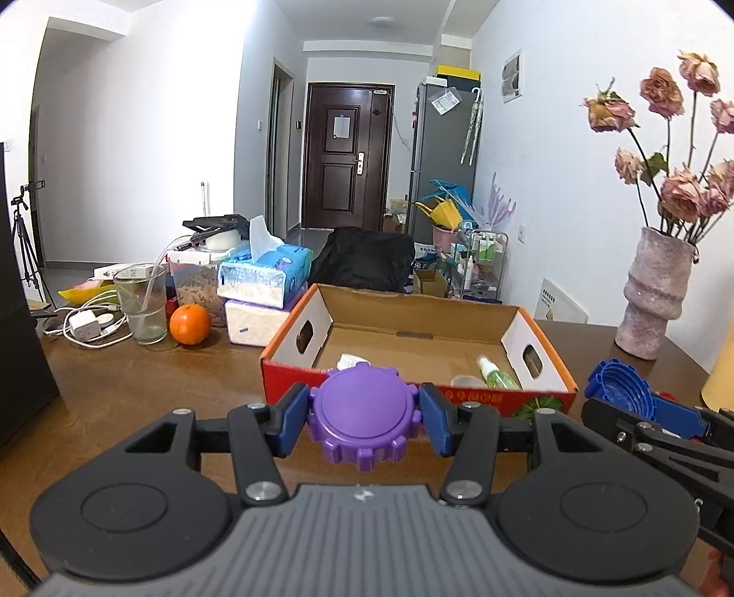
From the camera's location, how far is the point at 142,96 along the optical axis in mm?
2118

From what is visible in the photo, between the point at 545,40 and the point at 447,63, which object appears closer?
the point at 545,40

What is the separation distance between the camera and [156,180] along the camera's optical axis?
8.005ft

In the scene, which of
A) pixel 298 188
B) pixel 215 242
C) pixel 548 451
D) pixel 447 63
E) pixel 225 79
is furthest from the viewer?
pixel 298 188

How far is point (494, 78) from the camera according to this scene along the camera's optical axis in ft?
7.04

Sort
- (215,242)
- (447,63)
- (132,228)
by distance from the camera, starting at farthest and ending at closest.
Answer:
(447,63), (132,228), (215,242)

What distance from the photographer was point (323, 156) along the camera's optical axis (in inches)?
173.39

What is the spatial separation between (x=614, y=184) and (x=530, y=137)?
0.89 meters

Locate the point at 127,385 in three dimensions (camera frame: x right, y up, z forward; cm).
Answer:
(-30.7, -10.2, 35.7)

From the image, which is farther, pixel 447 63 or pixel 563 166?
pixel 447 63

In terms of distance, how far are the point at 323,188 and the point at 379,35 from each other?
2.28 m

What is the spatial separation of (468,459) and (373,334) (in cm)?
46.9

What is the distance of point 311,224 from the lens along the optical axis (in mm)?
4802

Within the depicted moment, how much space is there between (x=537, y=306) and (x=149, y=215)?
3078 mm

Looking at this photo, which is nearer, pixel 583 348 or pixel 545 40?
pixel 583 348

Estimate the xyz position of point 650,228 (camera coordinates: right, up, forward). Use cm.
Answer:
(51.7, 14.1, 45.2)

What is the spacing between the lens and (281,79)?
325.2cm

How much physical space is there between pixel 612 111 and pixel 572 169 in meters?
1.16

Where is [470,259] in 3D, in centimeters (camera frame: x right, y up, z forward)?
(64.0, 28.5, 202.6)

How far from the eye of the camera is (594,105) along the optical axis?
30.8 cm

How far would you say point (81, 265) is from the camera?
2.78m

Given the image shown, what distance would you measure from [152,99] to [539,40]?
296.6 cm

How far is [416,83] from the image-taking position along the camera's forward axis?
12.621 ft
